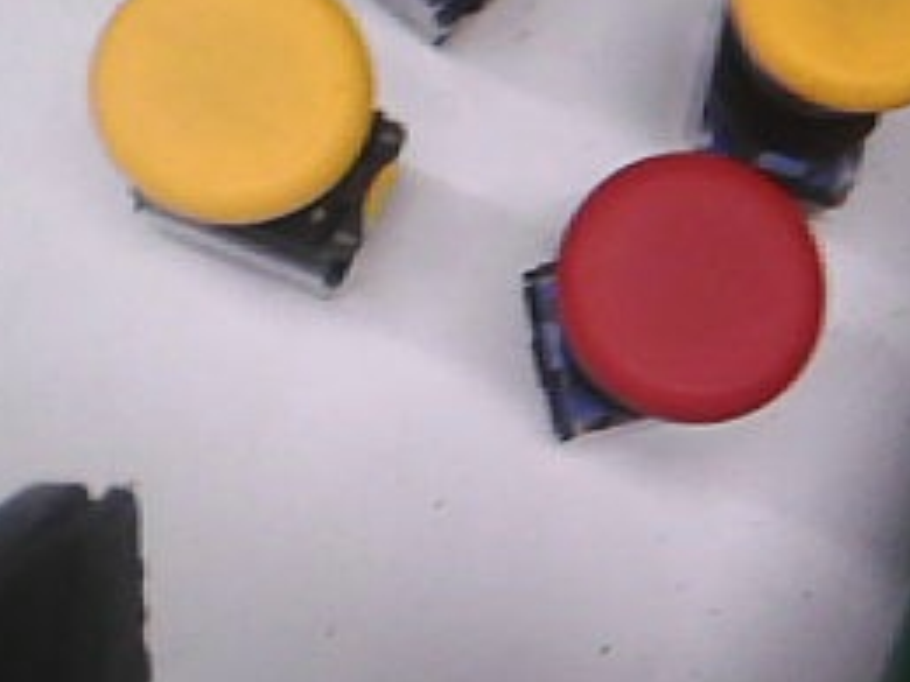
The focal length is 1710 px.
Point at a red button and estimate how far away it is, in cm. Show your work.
Pixel: (691, 285)
Edges: (691, 155), (691, 421)
Apparent size = 421 − 155 = 266 px
True size ≈ 3.7 cm
Depth = focal length × true size ÷ apparent size = 1710 × 3.7 ÷ 266 = 23.8 cm
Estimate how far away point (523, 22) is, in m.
0.32
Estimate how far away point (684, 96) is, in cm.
32.0
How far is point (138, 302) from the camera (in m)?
0.30
